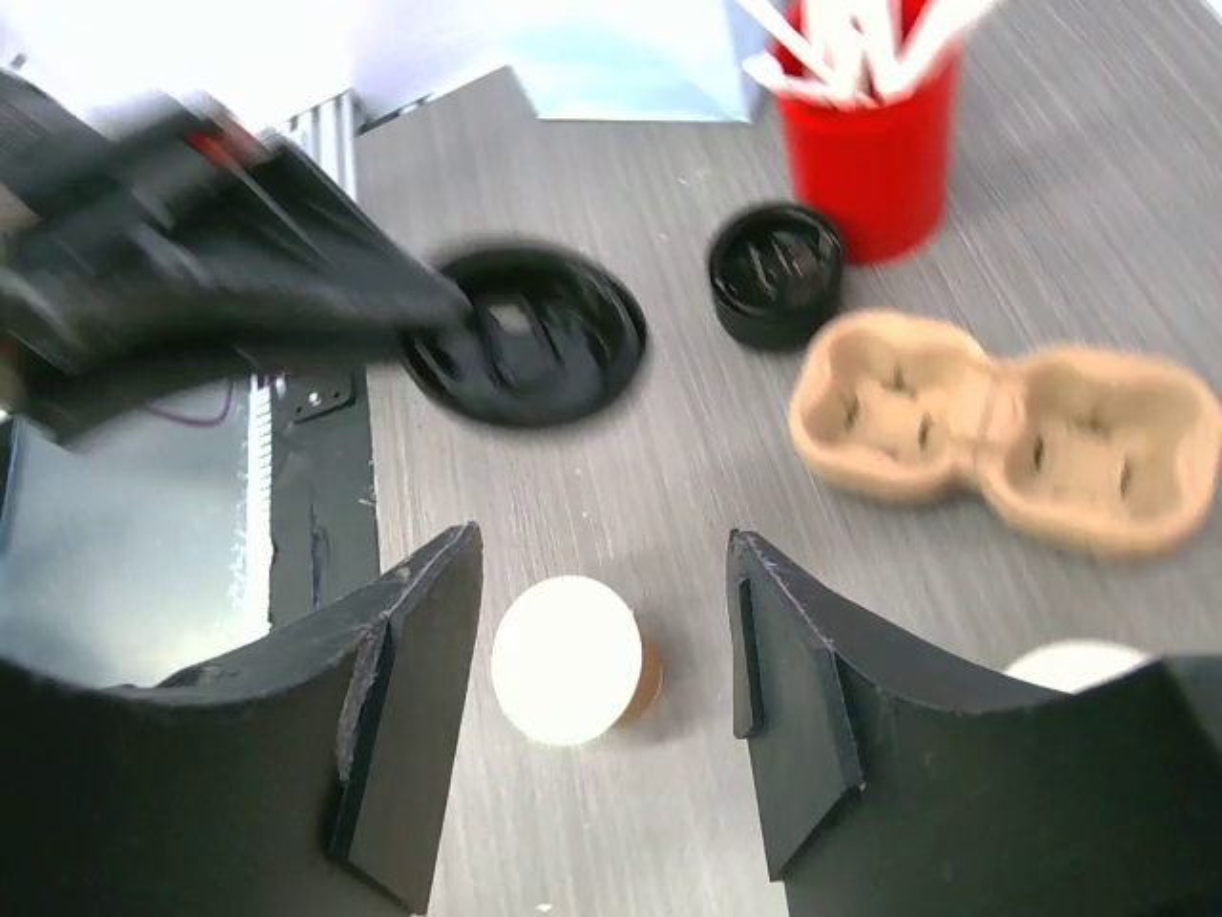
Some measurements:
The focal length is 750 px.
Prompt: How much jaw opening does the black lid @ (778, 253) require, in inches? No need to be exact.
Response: roughly 3 in

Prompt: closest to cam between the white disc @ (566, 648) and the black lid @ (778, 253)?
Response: the white disc

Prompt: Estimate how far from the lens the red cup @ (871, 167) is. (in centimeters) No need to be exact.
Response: roughly 45 cm

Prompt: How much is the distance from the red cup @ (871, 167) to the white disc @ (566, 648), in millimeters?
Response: roughly 339 mm

